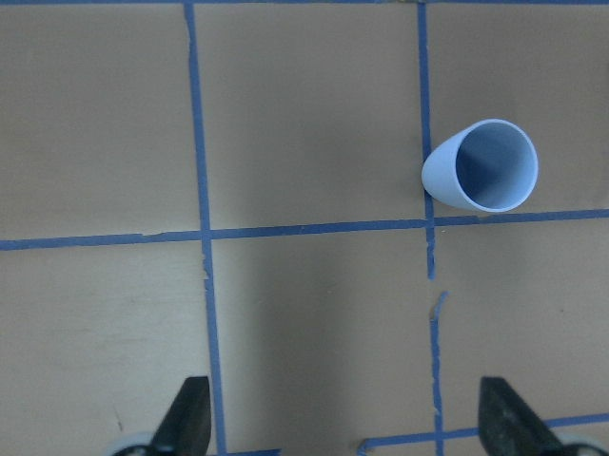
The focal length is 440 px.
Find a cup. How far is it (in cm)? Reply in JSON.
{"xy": [485, 168], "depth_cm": 45.8}
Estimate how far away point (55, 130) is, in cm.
44.7
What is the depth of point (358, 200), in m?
0.477
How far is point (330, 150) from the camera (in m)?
0.472
